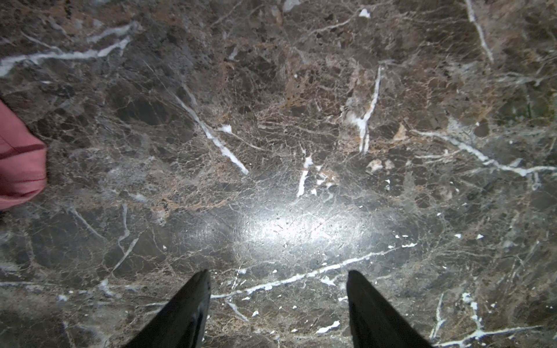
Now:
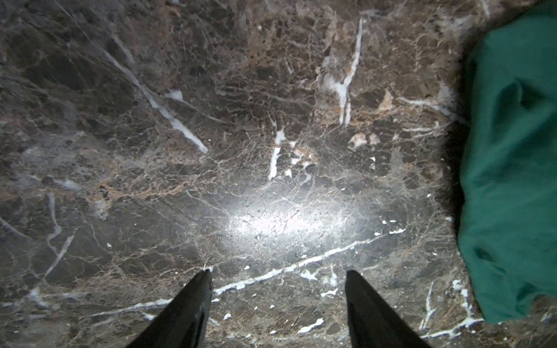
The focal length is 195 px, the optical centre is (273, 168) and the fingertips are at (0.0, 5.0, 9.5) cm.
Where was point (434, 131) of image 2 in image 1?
[443, 158]
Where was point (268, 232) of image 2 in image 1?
[294, 241]
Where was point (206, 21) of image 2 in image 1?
[254, 72]
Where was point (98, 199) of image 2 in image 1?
[160, 209]
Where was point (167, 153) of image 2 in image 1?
[216, 174]
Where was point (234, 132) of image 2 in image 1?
[270, 158]
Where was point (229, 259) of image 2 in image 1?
[260, 263]
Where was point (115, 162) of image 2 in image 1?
[176, 180]
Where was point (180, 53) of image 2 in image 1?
[232, 96]
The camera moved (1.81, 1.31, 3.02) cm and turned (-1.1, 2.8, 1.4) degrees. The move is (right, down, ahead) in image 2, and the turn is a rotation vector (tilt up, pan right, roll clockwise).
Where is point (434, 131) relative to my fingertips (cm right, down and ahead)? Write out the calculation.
In image 1: (443, 158)
Lens distortion: small, but non-square pixels can throw off triangulation
Estimated depth ≈ 17.1 cm
Right of the camera = (x - centre x) × depth / focal length = (434 - 273) × 17.1 / 195 = 14.1 cm
Down from the camera = (y - centre y) × depth / focal length = (131 - 168) × 17.1 / 195 = -3.2 cm
From the fingertips = (right, down, depth) - fingertips = (14.1, -3.2, 17.1) - (0.0, 5.0, 9.5) = (14.1, -8.2, 7.6) cm
Would closing now pinch that exact spot? no
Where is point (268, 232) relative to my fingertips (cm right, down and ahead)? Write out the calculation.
In image 1: (294, 241)
Lens distortion: small
Without the rotation = (294, 241) rotated by (1.1, -2.8, -1.4) degrees = (286, 236)
Shift in x = 286 - 268 = 18 px
Pixels from centre = 286 - 273 = 13 px
Depth = (focal length × move right - pixels from centre × move ahead) / shift = (195 × 1.81 - 13 × 3.02) / 18 = (352.95 - 39.26) / 18 = 313.69 / 18 = 17.4 cm
Right of the camera ≈ -0.5 cm
Down from the camera ≈ 5.3 cm
From the fingertips = (right, down, depth) - fingertips = (-0.5, 5.3, 17.4) - (0.0, 5.0, 9.5) = (-0.5, 0.3, 7.9) cm
Would closing now pinch that exact spot? no
